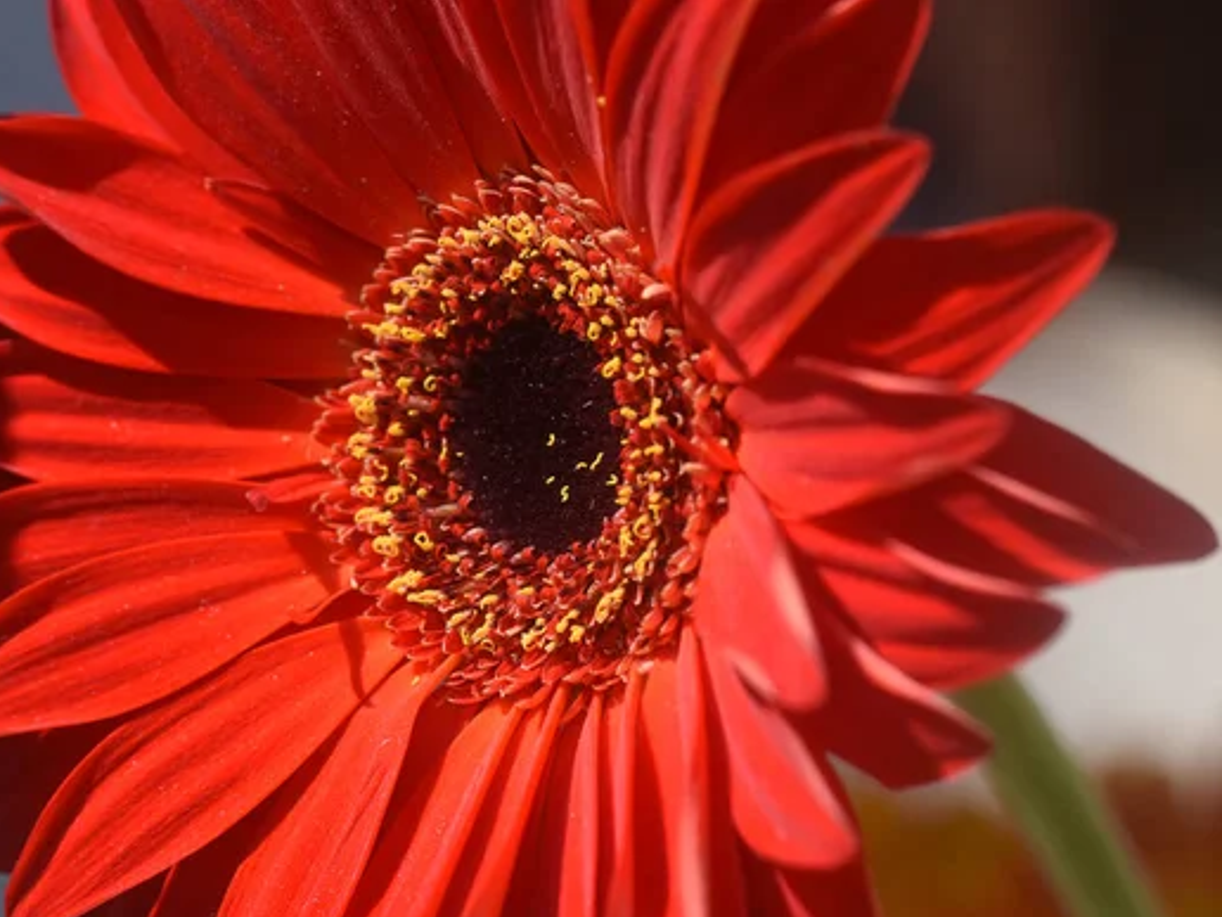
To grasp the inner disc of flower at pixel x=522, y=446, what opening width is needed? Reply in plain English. Just about 33 mm.
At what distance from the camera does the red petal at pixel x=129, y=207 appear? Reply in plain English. Roughly 145 mm from the viewpoint.
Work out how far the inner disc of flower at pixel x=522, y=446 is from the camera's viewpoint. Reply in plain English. The inner disc of flower at pixel x=522, y=446 sits about 157 mm away.
